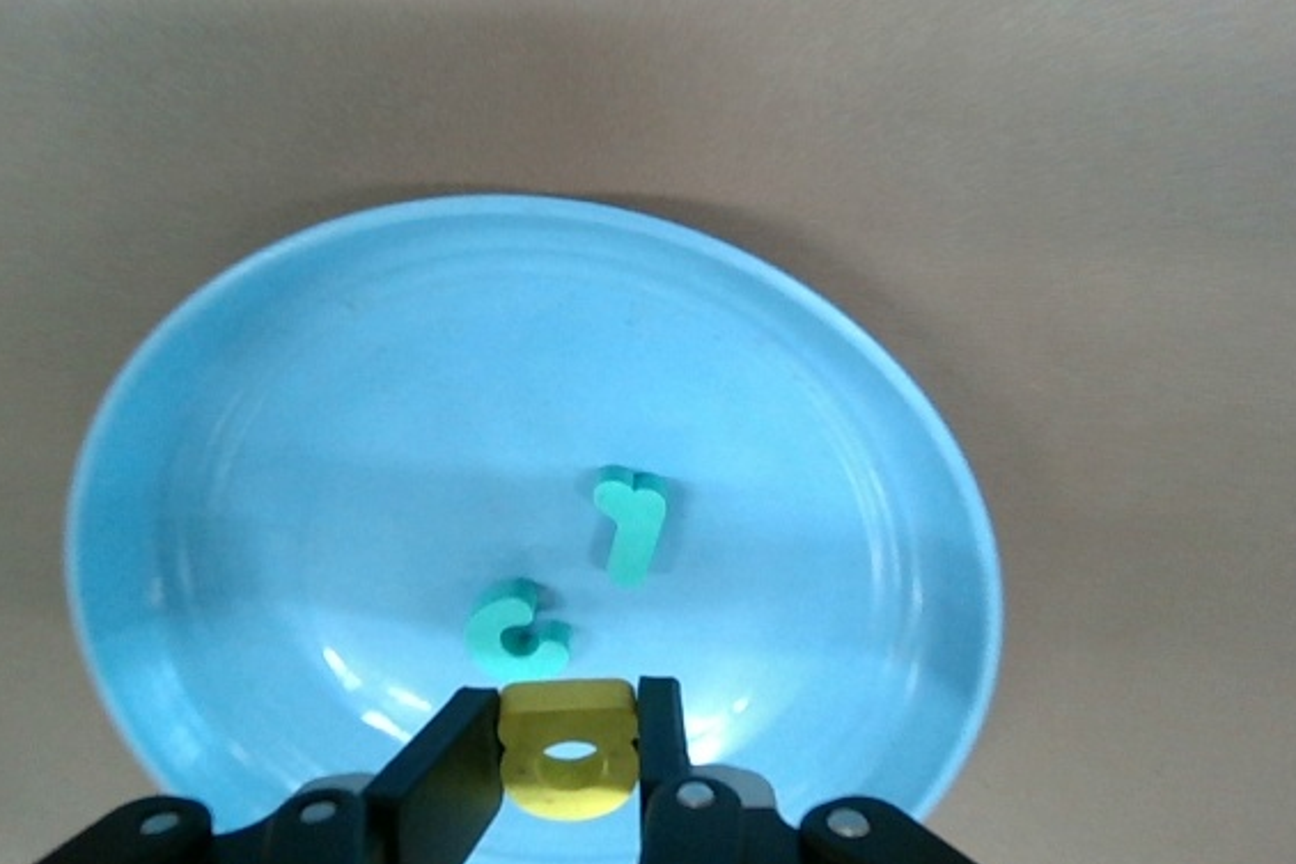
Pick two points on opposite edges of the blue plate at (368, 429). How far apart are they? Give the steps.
Real span ≈ 18.1 cm
Opposite edges: (69, 514), (980, 503)
Span in the image = √((980 - 69)² + (514 - 503)²) = 911 px
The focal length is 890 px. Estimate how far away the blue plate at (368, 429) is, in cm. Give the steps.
Distance = focal length × real span / span in the image = 890 × 18.1 / 911 = 17.7 cm
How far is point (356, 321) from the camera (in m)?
0.18
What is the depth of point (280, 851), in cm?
10.1
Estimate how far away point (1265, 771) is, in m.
0.23
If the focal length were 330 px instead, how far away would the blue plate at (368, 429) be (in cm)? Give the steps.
Distance = focal length × real span / span in the image = 330 × 18.1 / 911 = 6.6 cm
